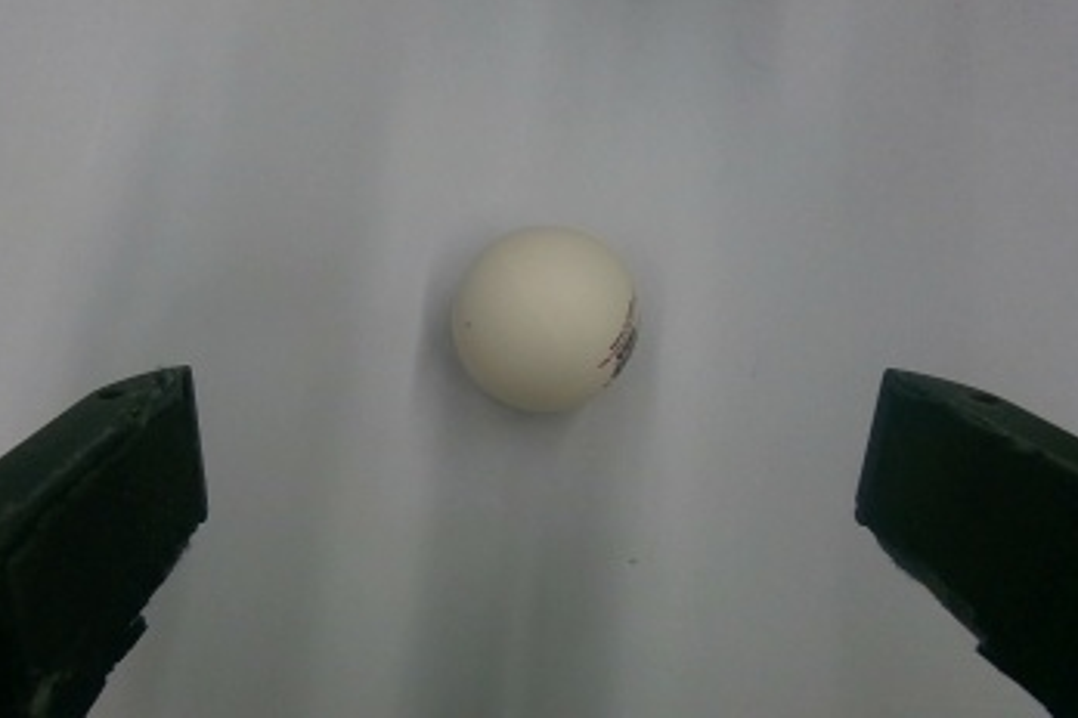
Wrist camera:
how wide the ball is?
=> 3.9 centimeters
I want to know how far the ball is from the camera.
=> 13.3 centimeters
